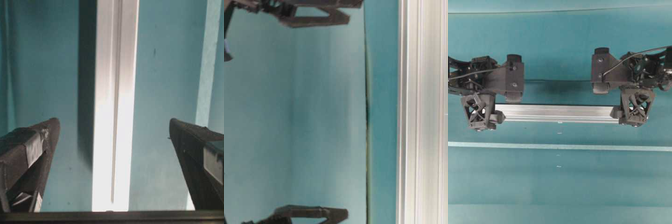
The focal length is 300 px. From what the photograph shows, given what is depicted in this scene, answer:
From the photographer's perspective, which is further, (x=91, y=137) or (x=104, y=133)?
(x=91, y=137)

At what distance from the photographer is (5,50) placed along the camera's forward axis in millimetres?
275

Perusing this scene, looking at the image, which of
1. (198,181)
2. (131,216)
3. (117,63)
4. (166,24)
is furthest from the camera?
(166,24)

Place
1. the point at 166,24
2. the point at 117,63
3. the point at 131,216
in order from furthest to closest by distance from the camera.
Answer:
the point at 166,24, the point at 117,63, the point at 131,216

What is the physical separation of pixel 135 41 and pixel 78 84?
0.09 meters

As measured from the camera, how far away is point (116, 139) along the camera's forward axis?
0.727ft

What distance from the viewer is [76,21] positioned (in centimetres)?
26.4

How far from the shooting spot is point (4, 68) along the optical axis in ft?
0.91

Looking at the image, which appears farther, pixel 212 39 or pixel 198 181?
pixel 212 39

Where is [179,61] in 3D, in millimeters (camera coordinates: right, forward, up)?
(60, 264, 45)

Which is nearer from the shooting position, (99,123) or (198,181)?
(198,181)

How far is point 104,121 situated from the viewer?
0.22 metres

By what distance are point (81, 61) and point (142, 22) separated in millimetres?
65

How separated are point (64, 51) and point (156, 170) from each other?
14.2 cm

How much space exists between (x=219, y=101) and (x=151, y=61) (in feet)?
0.24

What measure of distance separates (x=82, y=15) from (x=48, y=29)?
0.03 m

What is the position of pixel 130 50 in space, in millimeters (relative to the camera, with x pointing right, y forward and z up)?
(13, 208, 43)

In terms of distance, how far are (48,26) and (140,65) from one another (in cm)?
9.0

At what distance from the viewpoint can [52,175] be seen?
29.6 cm

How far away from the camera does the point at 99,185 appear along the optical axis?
234mm

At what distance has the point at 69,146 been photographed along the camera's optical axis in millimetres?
288

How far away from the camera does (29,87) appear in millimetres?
279

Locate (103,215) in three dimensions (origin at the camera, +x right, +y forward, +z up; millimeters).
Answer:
(-2, 74, -26)
